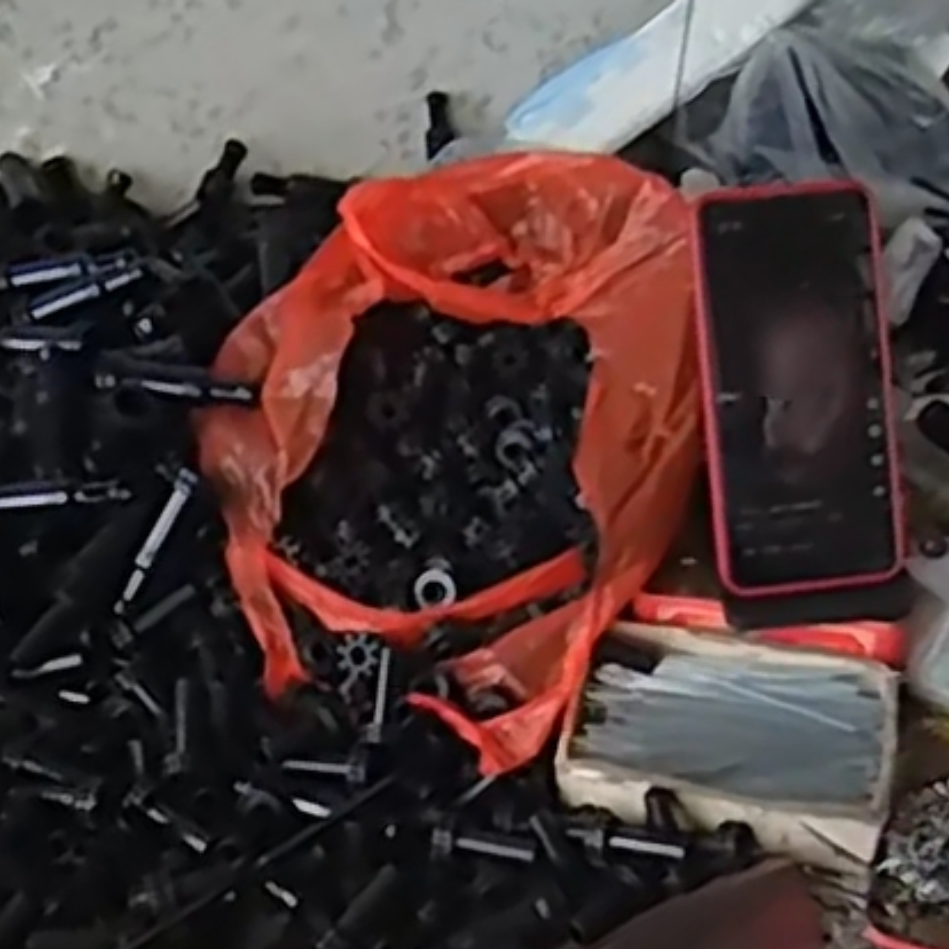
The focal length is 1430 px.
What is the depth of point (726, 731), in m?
0.559
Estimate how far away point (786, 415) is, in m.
0.576
